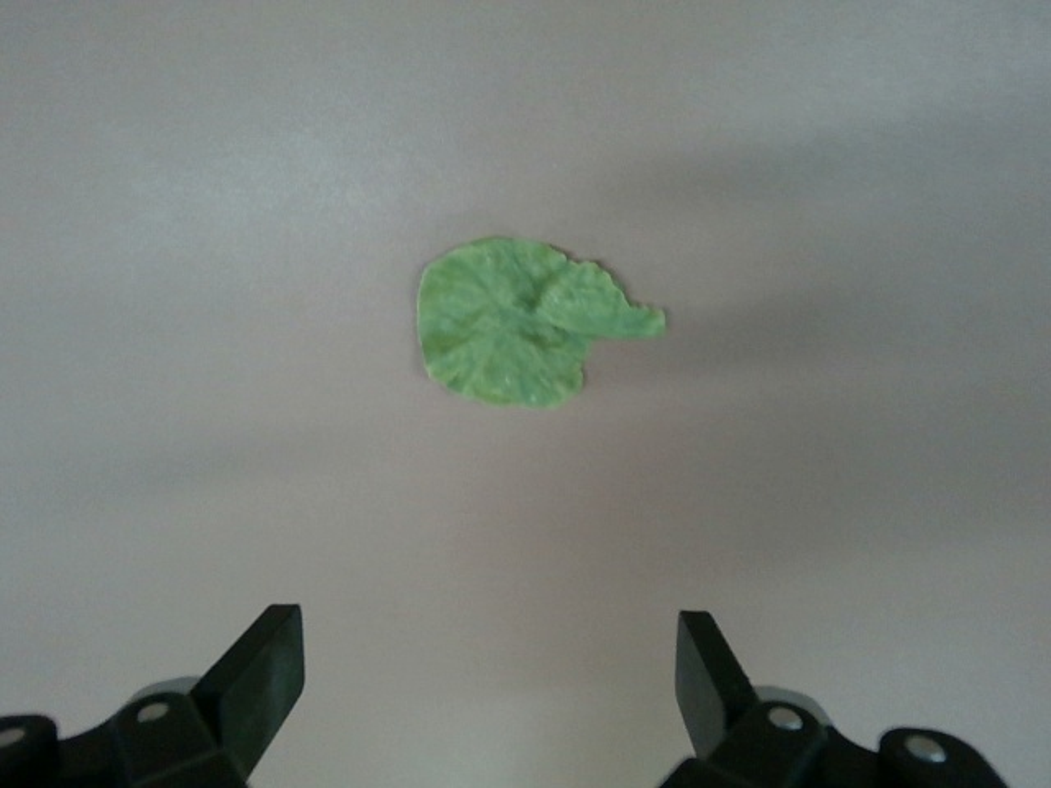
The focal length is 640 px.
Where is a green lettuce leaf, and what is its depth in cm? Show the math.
Pixel: (513, 312)
Edges: (418, 314), (660, 334)
Span in pixels = sqrt((660 - 418)^2 + (334 - 314)^2) = 243 px
Physical span: about 14.9 cm
Distance from the camera = focal length * physical span / span in pixels = 640 * 14.9 / 243 = 39.2 cm
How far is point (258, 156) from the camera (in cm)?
36.6
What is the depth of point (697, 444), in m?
0.420
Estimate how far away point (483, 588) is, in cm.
45.1
